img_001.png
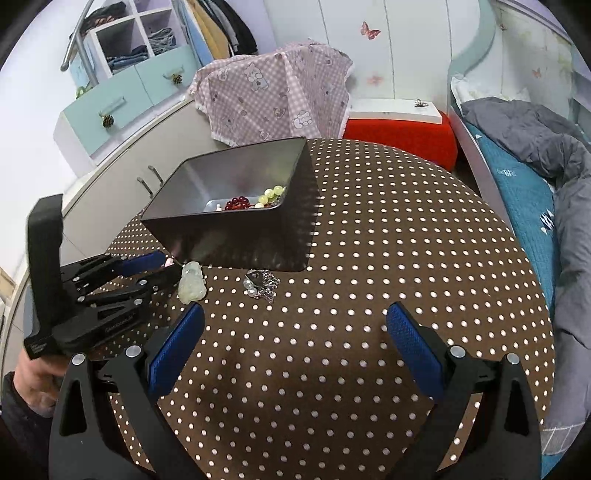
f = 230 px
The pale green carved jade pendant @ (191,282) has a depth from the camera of 18.8 centimeters.
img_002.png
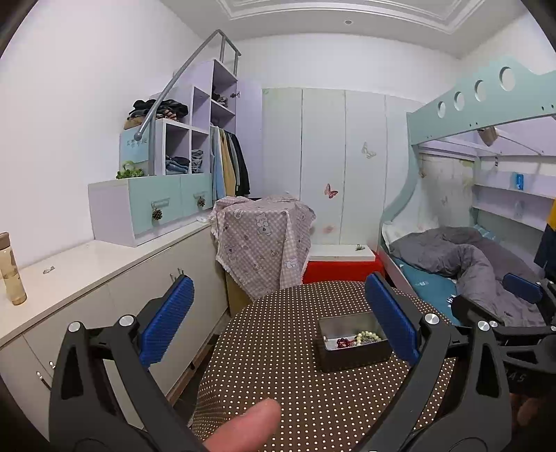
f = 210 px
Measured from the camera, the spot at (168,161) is 96.7 centimeters away.
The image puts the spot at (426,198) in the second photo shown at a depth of 171.0 centimeters.
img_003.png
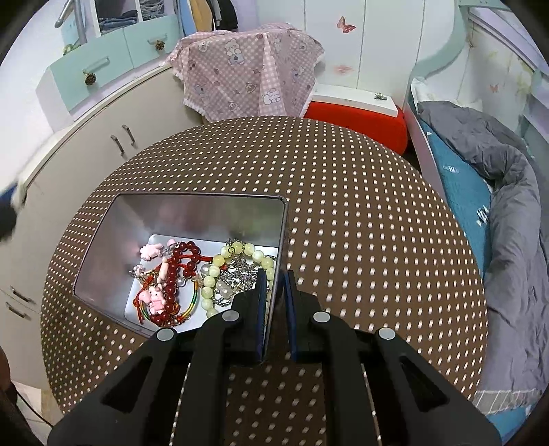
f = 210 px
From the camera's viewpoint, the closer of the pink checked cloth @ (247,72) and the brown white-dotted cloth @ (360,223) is the brown white-dotted cloth.
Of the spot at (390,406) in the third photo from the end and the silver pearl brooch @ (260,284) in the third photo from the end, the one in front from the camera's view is the spot at (390,406) in the third photo from the end.
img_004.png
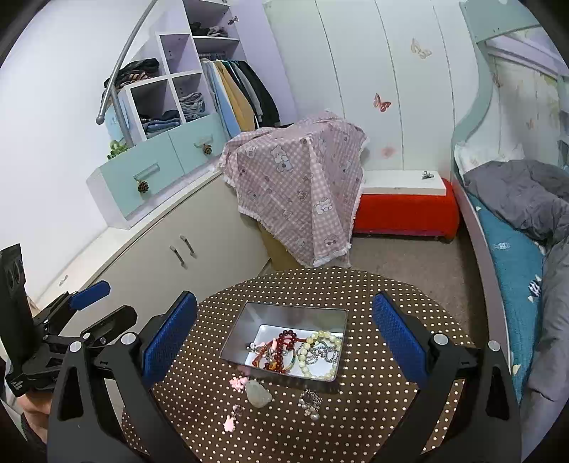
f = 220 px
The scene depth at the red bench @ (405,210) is 119.8 centimeters.
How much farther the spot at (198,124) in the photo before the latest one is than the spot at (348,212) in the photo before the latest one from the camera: 86.8 centimeters.
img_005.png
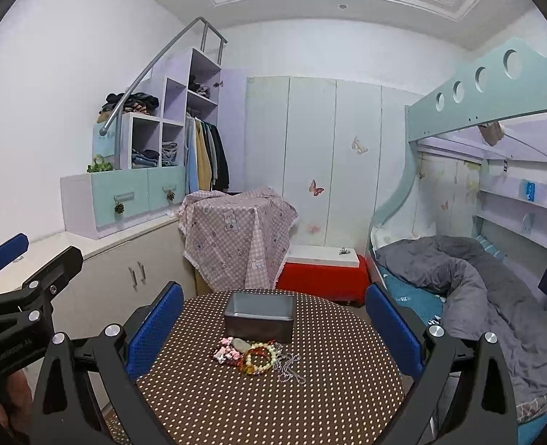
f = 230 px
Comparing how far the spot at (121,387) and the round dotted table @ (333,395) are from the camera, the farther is the round dotted table @ (333,395).
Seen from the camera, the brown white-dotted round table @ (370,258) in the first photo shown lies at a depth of 17.0 centimeters.
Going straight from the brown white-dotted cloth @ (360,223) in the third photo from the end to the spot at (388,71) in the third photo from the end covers 151.5 centimeters.
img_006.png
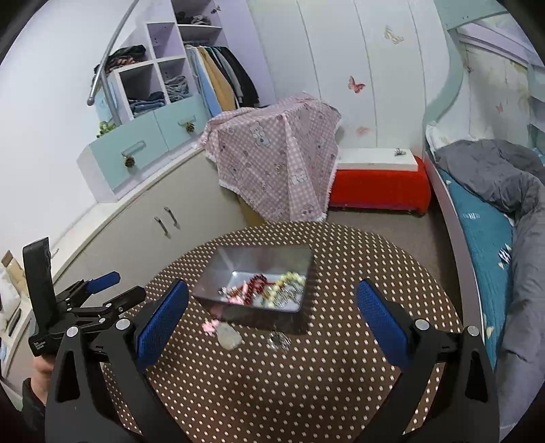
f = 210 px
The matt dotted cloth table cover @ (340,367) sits 18.6 centimeters from the camera.
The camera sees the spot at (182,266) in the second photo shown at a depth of 94.0 centimeters.
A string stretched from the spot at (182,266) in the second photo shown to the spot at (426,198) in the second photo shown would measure 207.5 centimeters.
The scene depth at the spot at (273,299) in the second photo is 57.0 centimeters.
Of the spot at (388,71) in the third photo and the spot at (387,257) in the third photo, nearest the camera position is the spot at (387,257) in the third photo.
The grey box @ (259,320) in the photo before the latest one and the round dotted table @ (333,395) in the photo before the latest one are 20.8 centimeters apart.
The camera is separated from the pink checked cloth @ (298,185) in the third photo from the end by 97.2 centimeters.
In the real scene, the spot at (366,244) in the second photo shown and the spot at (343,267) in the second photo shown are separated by 44.8 centimeters, point to point.
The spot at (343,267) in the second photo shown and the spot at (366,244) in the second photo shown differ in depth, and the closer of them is the spot at (343,267) in the second photo shown.
